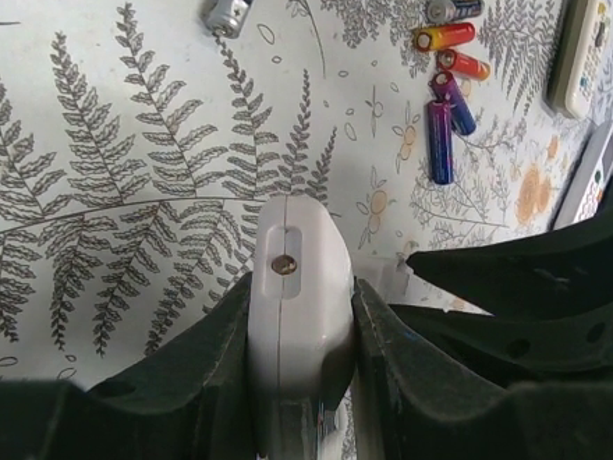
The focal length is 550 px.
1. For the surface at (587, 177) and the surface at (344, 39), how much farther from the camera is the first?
about 0.275 m
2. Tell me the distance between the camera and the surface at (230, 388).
about 0.086 m
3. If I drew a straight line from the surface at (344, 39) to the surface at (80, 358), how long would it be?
about 0.142 m
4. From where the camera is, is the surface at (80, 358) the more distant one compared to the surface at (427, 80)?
no
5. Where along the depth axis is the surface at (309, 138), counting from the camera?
about 0.201 m
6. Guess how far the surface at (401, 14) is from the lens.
about 0.230 m
